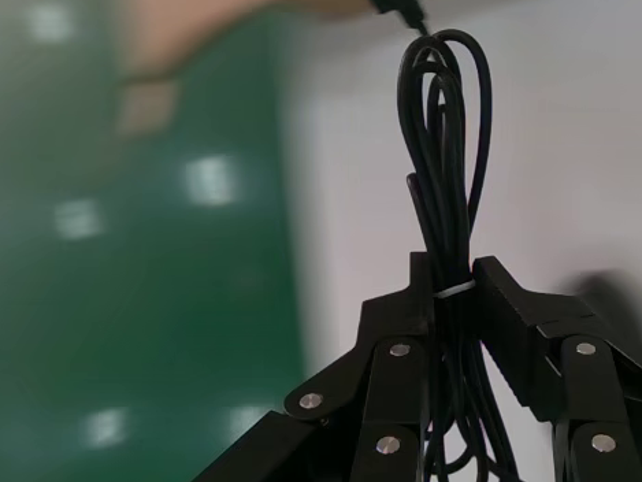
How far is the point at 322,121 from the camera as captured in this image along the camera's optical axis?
47.0 cm

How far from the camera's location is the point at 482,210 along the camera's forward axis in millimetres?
375

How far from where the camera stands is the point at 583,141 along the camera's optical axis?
32.8 cm

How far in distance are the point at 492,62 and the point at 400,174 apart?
9.9 centimetres

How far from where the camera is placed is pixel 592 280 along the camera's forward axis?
0.327 m

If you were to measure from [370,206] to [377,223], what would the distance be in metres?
0.014

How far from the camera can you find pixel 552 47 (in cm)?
33.9

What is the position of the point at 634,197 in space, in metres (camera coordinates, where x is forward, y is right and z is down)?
(0.309, 0.174, -0.025)

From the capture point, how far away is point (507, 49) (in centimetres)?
36.0

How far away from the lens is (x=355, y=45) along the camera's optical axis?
1.455ft

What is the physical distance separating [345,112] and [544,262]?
19.1 cm

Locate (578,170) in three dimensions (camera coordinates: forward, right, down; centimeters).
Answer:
(33.1, 15.0, -4.2)

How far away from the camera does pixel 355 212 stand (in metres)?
0.449

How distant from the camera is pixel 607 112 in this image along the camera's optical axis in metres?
0.318

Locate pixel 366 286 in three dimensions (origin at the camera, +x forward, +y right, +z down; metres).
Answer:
(0.444, 0.035, 0.034)

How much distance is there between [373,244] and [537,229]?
0.129 metres
